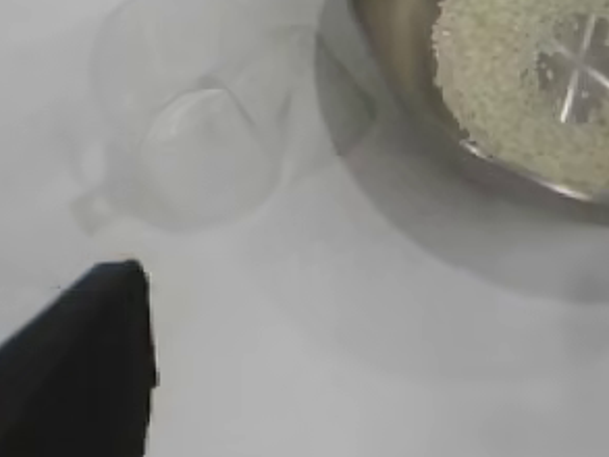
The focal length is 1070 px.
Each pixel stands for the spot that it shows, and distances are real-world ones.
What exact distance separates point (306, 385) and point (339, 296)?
35 mm

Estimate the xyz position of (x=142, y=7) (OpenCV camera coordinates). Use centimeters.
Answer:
(-7.0, -9.5, 46.2)

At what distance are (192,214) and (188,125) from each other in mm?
40

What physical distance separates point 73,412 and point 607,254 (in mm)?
343

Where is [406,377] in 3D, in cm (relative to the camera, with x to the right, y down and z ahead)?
(3.7, 5.4, 39.8)

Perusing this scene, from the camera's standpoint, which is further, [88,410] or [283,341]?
[283,341]

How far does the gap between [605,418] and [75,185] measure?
21.8 cm

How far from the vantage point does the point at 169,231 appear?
1.385 ft

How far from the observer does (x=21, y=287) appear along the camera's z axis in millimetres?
415

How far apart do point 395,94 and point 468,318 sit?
0.098 m

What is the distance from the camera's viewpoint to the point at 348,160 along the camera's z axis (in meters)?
0.433

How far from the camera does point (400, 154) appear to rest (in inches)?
17.06

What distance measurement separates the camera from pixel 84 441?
0.105 m

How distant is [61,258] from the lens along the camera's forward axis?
1.374 feet

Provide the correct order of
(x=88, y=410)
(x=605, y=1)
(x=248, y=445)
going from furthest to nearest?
(x=605, y=1), (x=248, y=445), (x=88, y=410)

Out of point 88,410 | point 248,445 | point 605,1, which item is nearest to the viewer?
point 88,410

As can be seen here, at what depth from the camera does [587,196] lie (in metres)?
0.326

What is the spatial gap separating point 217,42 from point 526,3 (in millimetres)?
136

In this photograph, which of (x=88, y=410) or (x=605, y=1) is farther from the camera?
(x=605, y=1)

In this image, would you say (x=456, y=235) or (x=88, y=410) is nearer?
(x=88, y=410)

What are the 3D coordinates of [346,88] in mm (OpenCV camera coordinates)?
(17, -58, 446)

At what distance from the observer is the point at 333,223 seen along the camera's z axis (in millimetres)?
422

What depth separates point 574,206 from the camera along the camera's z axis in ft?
1.109
